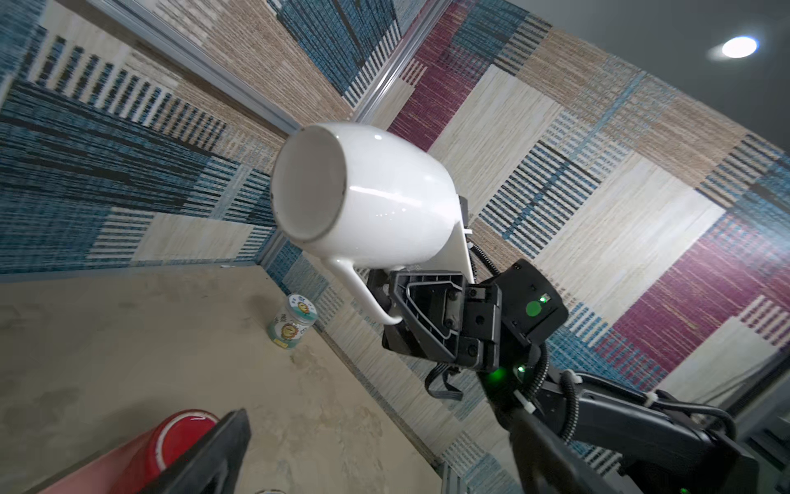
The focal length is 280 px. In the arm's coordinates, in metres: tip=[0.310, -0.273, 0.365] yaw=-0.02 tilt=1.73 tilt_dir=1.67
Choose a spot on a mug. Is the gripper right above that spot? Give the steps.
Mug: pixel (366, 204)
Spot straight below the gripper: below the picture
Offset right in the picture: about -0.036 m
Offset up in the picture: about 0.049 m
Picture right, in the arm's axes = (cos(yaw), sin(yaw)) = (cos(-0.02), sin(-0.02)) = (1.000, -0.020)
Picture up, in the arm's axes = (-sin(yaw), cos(yaw)) = (0.020, 1.000)
Move = offset right * picture right + offset up * picture up = -0.036 * (1.000, -0.020) + 0.049 * (0.020, 1.000) = (-0.035, 0.050) m
New position = tip + move = (0.310, -0.273) + (-0.035, 0.050) = (0.275, -0.223) m
Distance to move = sqrt((-0.035)^2 + 0.050^2) = 0.061 m
Lined up (within 0.02 m)? 0.061 >= 0.02, so no
